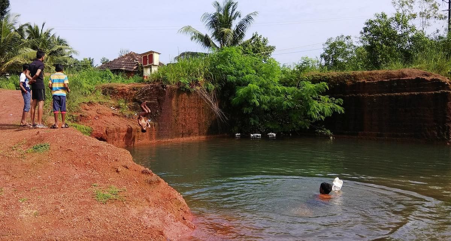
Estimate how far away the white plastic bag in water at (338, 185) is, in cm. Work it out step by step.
Edge pixels: (337, 177), (337, 191)
Physical size ≈ 27.1 cm
Size in pixels = 191 - 177 = 14 px
Focal length ≈ 350 px
Depth = focal length * physical size / size in pixels = 350 * 27.1 / 14 = 677.5 cm
